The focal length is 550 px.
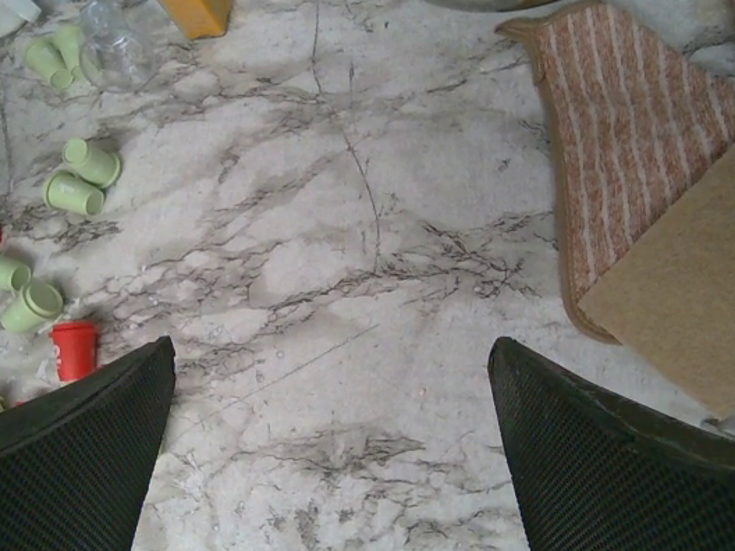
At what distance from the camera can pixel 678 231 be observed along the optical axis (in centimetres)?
32.9

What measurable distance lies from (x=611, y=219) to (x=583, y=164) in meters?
0.04

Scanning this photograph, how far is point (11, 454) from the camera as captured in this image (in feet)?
0.24

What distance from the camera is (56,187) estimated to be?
1.462ft

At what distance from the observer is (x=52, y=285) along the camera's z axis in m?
0.46

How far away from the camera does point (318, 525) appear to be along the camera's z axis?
350 mm

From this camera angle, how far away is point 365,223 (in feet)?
1.33

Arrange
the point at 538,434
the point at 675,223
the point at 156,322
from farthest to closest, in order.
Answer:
the point at 156,322 → the point at 675,223 → the point at 538,434

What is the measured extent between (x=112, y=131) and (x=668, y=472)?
1.724 ft

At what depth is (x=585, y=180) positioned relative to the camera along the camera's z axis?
14.30 inches

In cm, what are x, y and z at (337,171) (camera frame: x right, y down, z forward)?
(-2.3, -8.0, 42.4)

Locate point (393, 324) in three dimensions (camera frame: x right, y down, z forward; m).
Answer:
(0.017, 0.034, 0.378)

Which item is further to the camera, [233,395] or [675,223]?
[233,395]

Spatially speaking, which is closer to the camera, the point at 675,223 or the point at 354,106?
the point at 675,223

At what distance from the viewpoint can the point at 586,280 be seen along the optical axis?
1.150ft

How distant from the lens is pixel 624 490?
0.266 feet

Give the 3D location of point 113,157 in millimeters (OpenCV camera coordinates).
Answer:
(-221, -102, 466)

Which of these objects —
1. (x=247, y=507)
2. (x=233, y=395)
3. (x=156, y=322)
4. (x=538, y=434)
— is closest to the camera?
(x=538, y=434)

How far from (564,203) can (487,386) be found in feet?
0.42

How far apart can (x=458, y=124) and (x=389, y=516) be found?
0.28 meters

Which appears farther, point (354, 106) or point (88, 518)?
point (354, 106)

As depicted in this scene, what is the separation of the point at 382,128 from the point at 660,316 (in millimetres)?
234

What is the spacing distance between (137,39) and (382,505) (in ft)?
1.54
